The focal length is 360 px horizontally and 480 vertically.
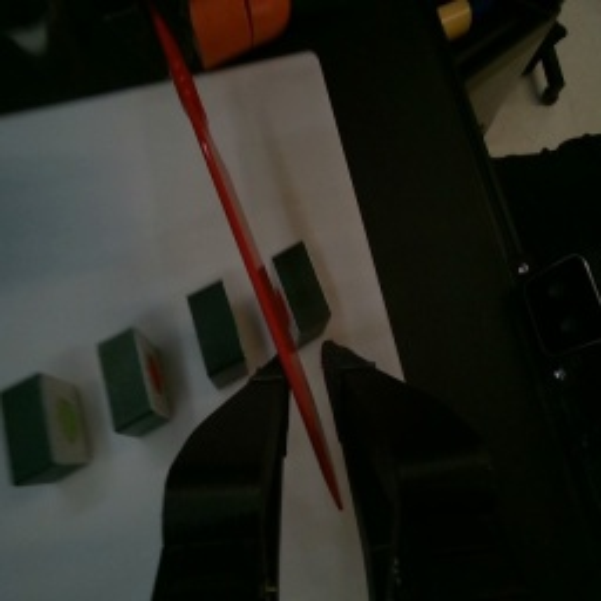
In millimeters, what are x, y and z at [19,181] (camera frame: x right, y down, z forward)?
(-155, -49, 196)

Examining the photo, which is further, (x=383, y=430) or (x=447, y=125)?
(x=447, y=125)

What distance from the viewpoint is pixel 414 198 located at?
21.8 centimetres

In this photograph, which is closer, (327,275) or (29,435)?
(29,435)

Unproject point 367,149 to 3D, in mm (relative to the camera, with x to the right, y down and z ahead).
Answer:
(40, -71, 224)

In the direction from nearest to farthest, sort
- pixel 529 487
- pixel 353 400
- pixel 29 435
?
pixel 353 400, pixel 29 435, pixel 529 487

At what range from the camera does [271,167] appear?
0.695ft

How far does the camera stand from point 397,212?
0.215 m

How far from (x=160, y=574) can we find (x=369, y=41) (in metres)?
0.257

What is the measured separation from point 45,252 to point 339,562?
191 mm

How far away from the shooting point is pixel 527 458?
0.188 metres

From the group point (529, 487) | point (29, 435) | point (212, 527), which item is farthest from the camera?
point (529, 487)

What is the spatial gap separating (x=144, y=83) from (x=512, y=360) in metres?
0.248

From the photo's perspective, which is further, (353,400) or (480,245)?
(480,245)

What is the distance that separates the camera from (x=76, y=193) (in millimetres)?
198

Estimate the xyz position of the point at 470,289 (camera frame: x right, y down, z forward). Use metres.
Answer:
(0.097, -0.005, 0.207)

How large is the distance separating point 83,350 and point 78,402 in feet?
0.064

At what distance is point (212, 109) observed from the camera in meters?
0.217

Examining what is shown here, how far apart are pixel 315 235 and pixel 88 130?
0.140 metres

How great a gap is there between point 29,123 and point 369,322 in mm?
211

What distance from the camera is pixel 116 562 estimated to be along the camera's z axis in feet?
0.530

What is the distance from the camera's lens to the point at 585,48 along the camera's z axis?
91.9 centimetres

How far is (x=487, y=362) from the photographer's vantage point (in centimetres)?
19.8
